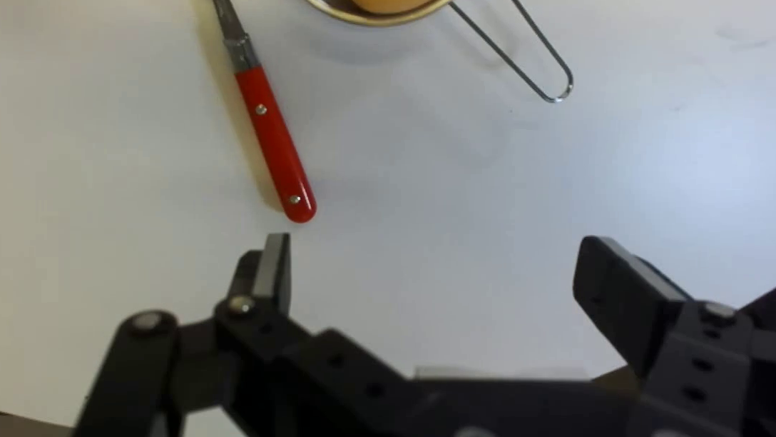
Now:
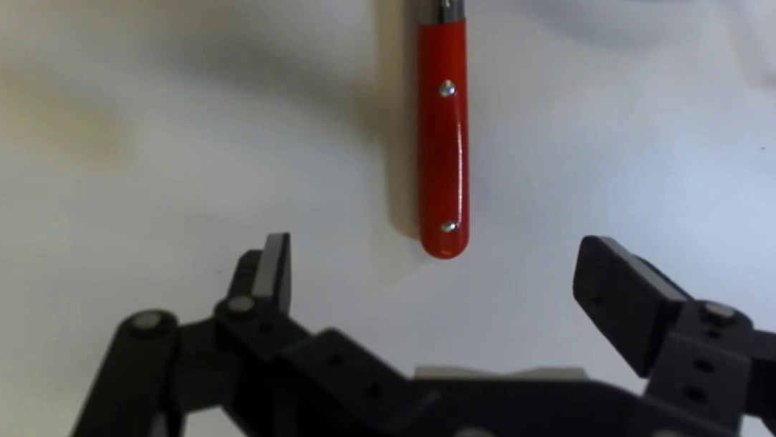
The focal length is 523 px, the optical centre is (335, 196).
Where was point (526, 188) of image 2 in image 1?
[353, 165]
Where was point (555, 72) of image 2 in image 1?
[346, 83]
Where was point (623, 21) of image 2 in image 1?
[380, 41]
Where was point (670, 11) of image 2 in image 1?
[411, 29]
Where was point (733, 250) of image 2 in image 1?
[528, 185]
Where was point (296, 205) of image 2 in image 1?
[199, 202]
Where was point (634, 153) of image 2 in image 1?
[423, 128]
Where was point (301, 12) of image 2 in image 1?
[167, 77]
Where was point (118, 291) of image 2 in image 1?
[97, 280]
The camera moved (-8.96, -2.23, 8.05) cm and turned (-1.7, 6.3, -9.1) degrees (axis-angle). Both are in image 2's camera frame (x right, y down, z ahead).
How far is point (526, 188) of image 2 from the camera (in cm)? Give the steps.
In image 1: (353, 165)
Lens distortion: small
With the camera's turn undone = (353, 165) rotated by (1.7, -6.3, 9.1) degrees = (302, 148)
Parallax in x = 302 − 526 = -224 px
Pixels from centre = 302 − 335 = -33 px
Depth = (focal length × move right − pixels from centre × move ahead) ÷ parallax = (523 × (-8.96) − (-33) × 8.05) ÷ (-224) = (-4686.08 − (-265.65)) ÷ (-224) = -4420.43 ÷ (-224) = 19.7 cm
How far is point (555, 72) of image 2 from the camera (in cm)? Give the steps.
In image 1: (346, 83)
Lens distortion: small
With the camera's turn undone = (346, 83) rotated by (1.7, -6.3, 9.1) degrees = (308, 65)
Parallax in x = 308 − 555 = -247 px
Pixels from centre = 308 − 335 = -27 px
Depth = (focal length × move right − pixels from centre × move ahead) ÷ parallax = (523 × (-8.96) − (-27) × 8.05) ÷ (-247) = (-4686.08 − (-217.35)) ÷ (-247) = -4468.73 ÷ (-247) = 18.1 cm
